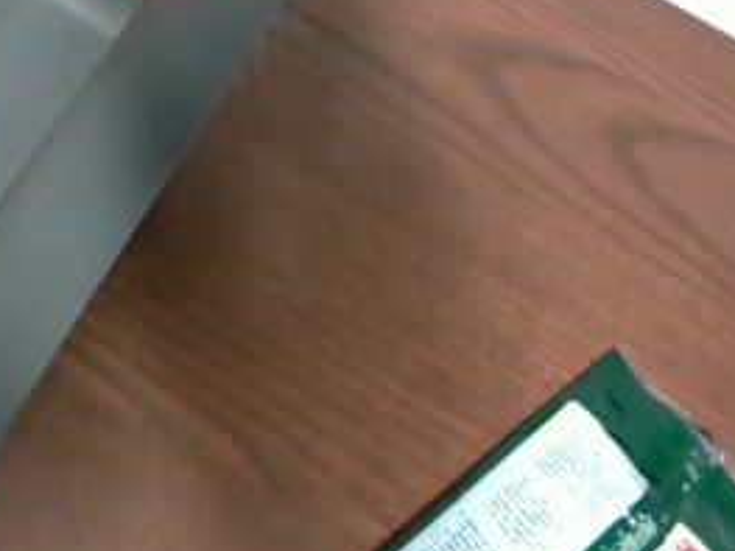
[request] I'd like to know which is nearer the camera: the spot at 496,104 or the spot at 163,311. Tell me briefly.
[reply] Going with the spot at 163,311.
[request] how far is the spot at 258,146 from the spot at 496,104 in real life
In inches, please. Tell me briefly.
[reply] roughly 5.2 in
[request] Can you tell how far the spot at 571,292 is from the camera, in inches? Tell me briefly.
[reply] Roughly 18.2 in.
